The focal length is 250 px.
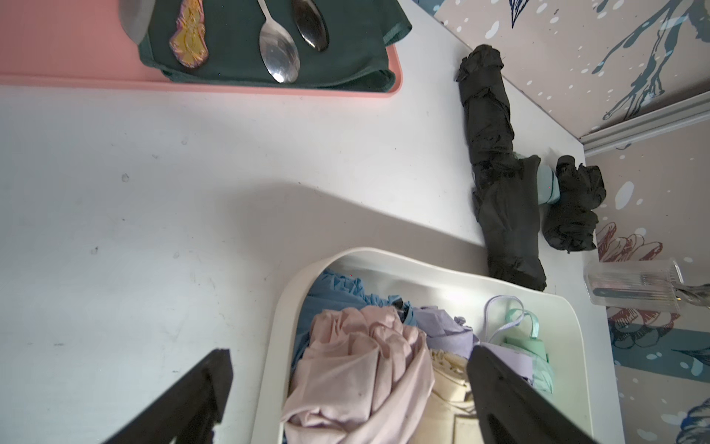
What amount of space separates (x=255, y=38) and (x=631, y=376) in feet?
2.932

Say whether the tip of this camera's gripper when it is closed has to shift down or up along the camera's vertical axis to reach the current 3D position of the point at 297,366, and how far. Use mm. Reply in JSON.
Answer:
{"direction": "down", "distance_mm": 26}

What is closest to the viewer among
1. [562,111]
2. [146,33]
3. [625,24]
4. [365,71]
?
[146,33]

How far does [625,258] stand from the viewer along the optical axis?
0.578 meters

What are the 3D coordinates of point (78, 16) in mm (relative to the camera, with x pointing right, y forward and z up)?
(-188, 171, 130)

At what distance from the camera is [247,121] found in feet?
0.721

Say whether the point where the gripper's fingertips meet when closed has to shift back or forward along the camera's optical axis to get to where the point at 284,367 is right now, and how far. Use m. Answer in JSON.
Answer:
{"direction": "forward", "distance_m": 0.037}

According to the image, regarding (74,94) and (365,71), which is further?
(365,71)

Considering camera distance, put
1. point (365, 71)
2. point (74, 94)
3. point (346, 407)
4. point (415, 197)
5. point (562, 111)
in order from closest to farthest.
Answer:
point (346, 407), point (74, 94), point (365, 71), point (415, 197), point (562, 111)

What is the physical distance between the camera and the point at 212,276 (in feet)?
0.613

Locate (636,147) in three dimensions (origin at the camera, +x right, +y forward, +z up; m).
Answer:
(0.694, 0.602, 0.158)

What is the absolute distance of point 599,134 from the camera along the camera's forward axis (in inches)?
25.52

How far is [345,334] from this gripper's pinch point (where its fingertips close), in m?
0.052

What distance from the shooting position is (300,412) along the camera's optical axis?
0.407 ft

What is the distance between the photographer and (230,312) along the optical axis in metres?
0.189

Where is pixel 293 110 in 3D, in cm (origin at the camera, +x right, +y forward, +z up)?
(-5.6, 24.4, 9.8)

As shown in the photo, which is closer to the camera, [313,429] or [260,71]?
[313,429]

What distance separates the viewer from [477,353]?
0.090m

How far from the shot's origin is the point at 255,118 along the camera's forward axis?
223 millimetres

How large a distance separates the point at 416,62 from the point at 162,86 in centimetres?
30.9

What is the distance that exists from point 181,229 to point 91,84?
10.7 centimetres

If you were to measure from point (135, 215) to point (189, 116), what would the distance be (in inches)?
3.19

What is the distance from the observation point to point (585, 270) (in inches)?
20.16

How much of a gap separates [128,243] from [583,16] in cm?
69.2

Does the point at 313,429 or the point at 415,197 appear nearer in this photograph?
the point at 313,429

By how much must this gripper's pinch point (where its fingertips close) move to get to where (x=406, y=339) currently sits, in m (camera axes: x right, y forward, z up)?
(0.034, 0.056, -0.019)

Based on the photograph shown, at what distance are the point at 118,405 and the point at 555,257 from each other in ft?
2.013
